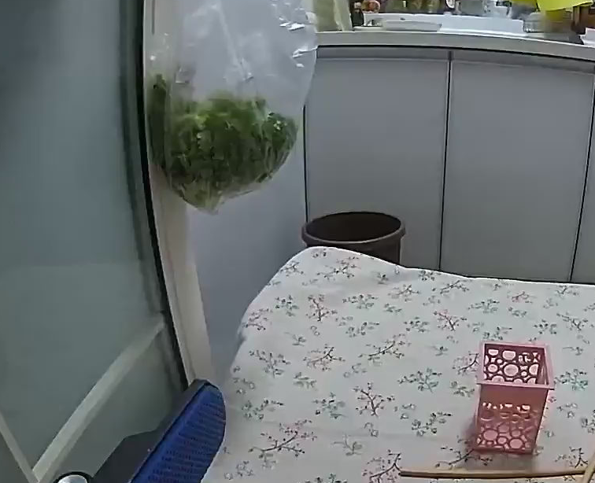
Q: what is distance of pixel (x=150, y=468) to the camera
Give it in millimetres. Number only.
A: 84
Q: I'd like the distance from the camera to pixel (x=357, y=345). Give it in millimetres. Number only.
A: 591
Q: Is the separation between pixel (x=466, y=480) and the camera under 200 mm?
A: no
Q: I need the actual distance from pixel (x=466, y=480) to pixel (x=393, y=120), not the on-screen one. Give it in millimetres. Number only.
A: 997
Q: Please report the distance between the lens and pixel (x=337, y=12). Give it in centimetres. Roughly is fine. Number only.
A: 126
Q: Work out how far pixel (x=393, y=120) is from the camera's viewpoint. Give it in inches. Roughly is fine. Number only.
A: 48
